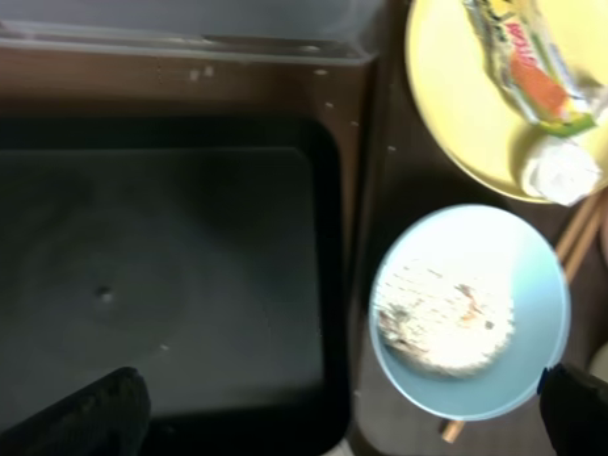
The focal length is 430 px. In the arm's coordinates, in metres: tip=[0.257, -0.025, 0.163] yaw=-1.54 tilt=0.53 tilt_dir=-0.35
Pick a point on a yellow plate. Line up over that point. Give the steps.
Yellow plate: pixel (602, 28)
Spot straight below the gripper: (279, 299)
Offset right in the image ~ 0.223 m
Offset up in the image ~ 0.188 m
Image right, in the arm's axes = (cos(yaw), sin(yaw)) = (cos(-1.54), sin(-1.54)) = (0.031, -1.000)
Image up, in the arm's axes = (-sin(yaw), cos(yaw)) = (1.000, 0.031)
Move = offset right * image right + offset up * image up = 0.223 * (0.031, -1.000) + 0.188 * (1.000, 0.031) = (0.195, -0.217) m
Target = tip + move = (0.257, -0.025) + (0.195, -0.217) = (0.452, -0.242) m
Distance to move = sqrt(0.195**2 + (-0.217)**2) = 0.292 m
Lined up before the move (within 0.02 m)? 0.292 >= 0.02, so no
